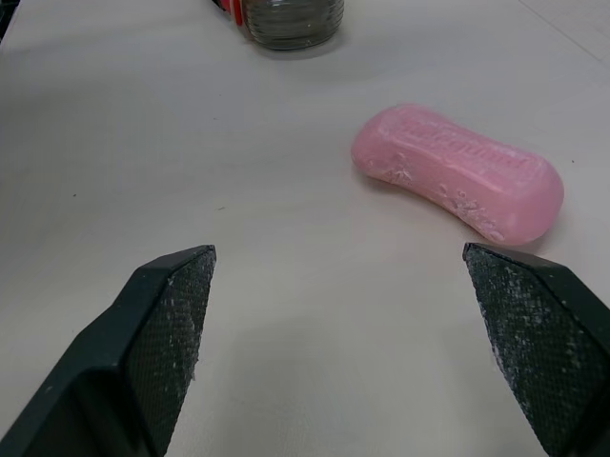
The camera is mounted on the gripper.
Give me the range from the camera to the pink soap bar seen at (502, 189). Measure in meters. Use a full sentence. Along the camera's viewing axis, the pink soap bar seen at (502, 189) is 0.138 meters out.
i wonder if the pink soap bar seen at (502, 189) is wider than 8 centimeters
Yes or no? no
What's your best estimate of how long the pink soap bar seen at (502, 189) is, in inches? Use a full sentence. Measured along its longest side, the pink soap bar seen at (502, 189) is about 3.3 inches.
